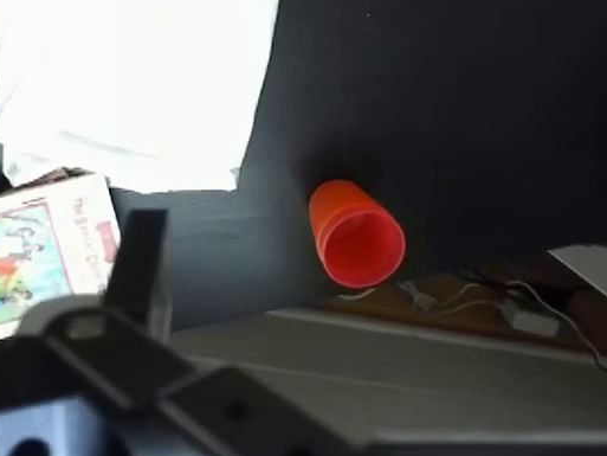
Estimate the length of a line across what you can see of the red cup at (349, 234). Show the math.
True span ≈ 11.0 cm
Edges: (310, 195), (391, 276)
Apparent span = √((391 - 310)² + (276 - 195)²) = 115 px
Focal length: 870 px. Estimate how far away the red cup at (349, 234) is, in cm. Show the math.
Depth = focal length · true span / apparent span = 870 · 11.0 / 115 = 83.2 cm
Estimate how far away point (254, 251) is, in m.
0.89
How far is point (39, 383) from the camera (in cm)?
11.2
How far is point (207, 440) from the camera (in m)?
0.09
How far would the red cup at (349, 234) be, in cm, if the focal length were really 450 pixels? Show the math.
Depth = focal length · true span / apparent span = 450 · 11.0 / 115 = 43.0 cm
